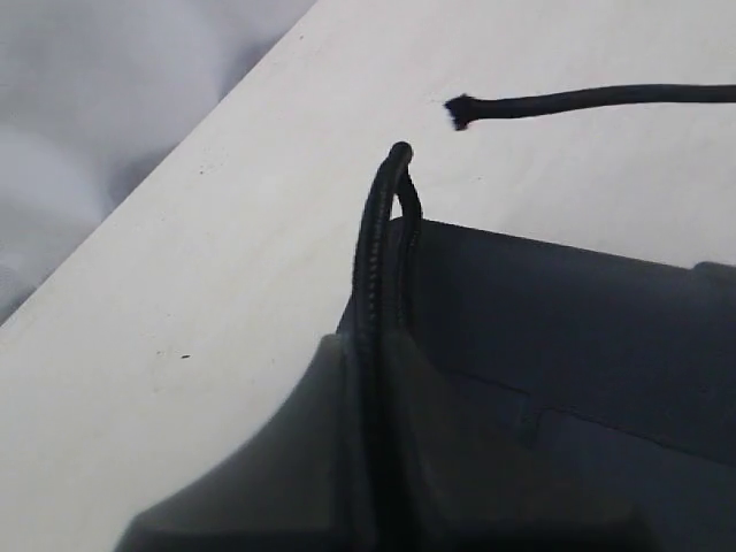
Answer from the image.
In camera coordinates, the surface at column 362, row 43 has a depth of 430 mm.
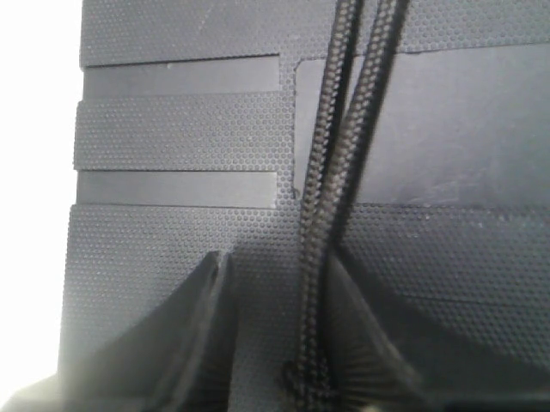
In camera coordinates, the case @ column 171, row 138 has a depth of 132 mm.
